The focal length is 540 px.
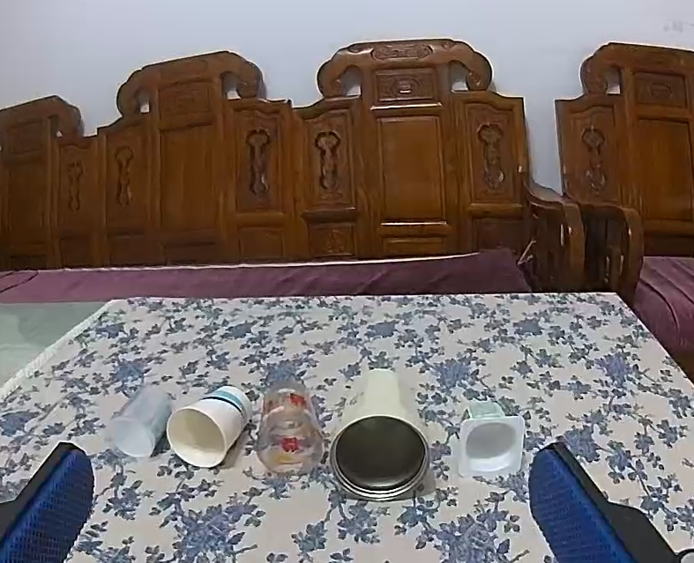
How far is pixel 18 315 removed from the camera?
101.9 cm

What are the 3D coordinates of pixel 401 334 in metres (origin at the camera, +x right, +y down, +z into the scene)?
(0.084, 0.081, 0.829)

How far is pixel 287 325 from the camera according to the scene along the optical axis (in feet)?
2.912

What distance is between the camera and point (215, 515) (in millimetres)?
466

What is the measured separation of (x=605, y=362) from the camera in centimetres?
69.3

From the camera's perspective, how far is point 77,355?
0.816 metres

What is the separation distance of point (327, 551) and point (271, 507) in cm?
8.1

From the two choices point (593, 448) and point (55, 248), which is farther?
point (55, 248)

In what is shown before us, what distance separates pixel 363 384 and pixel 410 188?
1.132 meters

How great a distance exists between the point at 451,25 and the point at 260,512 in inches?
59.19

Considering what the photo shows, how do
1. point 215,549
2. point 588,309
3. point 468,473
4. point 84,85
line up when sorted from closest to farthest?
point 215,549 → point 468,473 → point 588,309 → point 84,85

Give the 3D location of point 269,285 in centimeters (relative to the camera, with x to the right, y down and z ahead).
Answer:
(-20.8, 0.9, 145.4)

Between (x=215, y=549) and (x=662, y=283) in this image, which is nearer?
(x=215, y=549)

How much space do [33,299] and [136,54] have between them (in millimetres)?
905

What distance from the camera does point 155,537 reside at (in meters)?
0.434

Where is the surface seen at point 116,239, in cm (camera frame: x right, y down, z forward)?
(-79.4, -15.1, 176.3)

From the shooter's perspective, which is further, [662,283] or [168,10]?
[168,10]

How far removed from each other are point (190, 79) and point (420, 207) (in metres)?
0.852

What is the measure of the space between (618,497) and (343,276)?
1100 millimetres

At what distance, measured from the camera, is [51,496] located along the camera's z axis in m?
0.088

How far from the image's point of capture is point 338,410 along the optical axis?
2.087 ft

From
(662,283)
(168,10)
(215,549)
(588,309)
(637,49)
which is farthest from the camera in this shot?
(168,10)

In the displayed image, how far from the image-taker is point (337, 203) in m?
1.636
